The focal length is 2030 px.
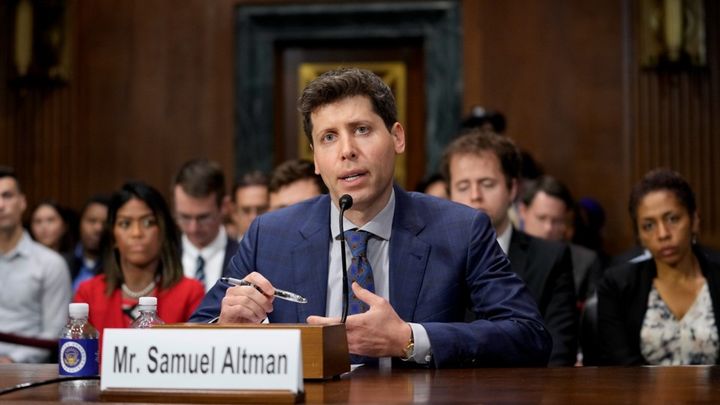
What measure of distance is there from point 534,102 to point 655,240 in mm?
6560

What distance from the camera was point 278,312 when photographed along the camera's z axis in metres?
5.36

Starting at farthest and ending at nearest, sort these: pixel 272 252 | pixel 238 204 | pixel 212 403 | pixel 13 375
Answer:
pixel 238 204 → pixel 272 252 → pixel 13 375 → pixel 212 403

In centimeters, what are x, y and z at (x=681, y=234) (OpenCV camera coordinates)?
(124, 12, 786)

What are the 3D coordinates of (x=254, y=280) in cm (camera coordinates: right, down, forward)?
(-24, 18, 469)

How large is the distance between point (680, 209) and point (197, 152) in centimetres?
748

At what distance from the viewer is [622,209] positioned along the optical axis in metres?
14.0

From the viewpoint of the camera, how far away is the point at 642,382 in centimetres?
417

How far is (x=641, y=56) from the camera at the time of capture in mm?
13851

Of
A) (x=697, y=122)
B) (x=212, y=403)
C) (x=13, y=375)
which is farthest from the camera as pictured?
(x=697, y=122)

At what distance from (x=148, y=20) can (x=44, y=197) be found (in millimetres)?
1522

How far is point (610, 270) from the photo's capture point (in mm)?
8079

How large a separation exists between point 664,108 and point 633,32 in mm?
589

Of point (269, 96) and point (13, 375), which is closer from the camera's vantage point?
point (13, 375)

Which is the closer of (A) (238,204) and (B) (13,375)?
(B) (13,375)

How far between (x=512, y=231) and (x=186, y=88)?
24.2 ft

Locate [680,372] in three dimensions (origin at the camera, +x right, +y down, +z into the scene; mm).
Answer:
(719, 381, 4558)

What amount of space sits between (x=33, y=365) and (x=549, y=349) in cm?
131

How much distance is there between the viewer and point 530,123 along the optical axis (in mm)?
14376

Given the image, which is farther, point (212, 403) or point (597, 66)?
point (597, 66)

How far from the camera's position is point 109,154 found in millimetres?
15178

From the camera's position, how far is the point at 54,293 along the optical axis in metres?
10.1

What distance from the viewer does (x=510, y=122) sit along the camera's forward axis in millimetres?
14390
